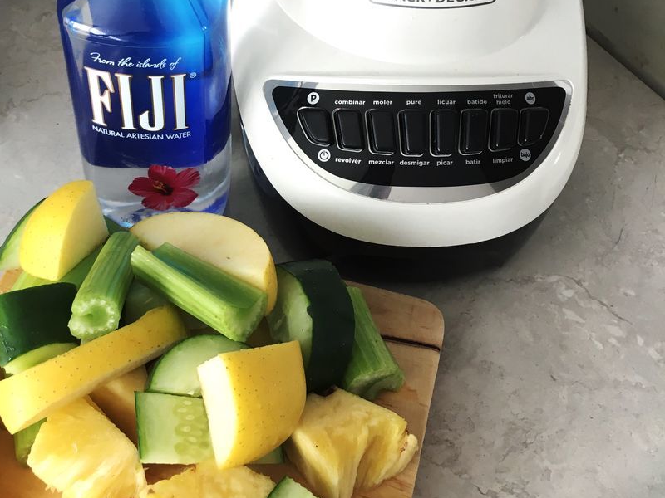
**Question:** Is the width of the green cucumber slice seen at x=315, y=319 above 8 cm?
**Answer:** no

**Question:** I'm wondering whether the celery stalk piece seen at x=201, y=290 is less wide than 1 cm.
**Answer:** no

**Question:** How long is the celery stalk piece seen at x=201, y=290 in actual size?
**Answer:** 6.1 cm

